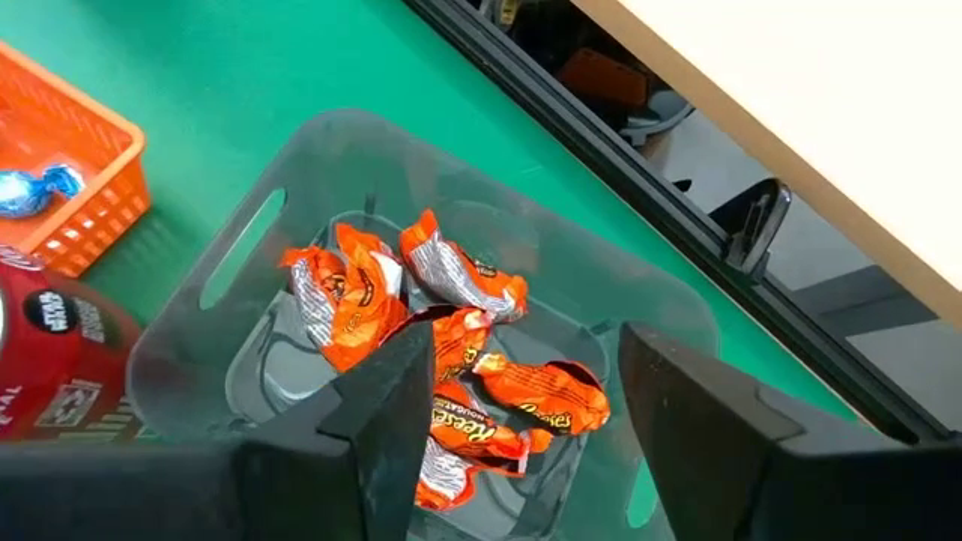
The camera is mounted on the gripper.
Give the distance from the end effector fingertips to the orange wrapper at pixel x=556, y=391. Something like 13.6 centimetres.
